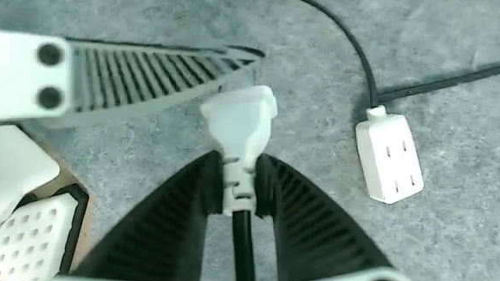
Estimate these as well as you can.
Work out how long the white outlet socket at (x=390, y=159) is. A rough figure will do.
I'd put the white outlet socket at (x=390, y=159) at 2 inches.
Of the white two-prong plug at (x=238, y=120) and the white outlet socket at (x=390, y=159), which is a longer way from the camera?
The white outlet socket is more distant.
distance from the white two-prong plug at (x=238, y=120) to the white outlet socket at (x=390, y=159)? A rough figure will do.
About 5 inches.
teleop here, will the white outlet socket at (x=390, y=159) fit between the pads at 0.67 inches open? (yes/no)
No
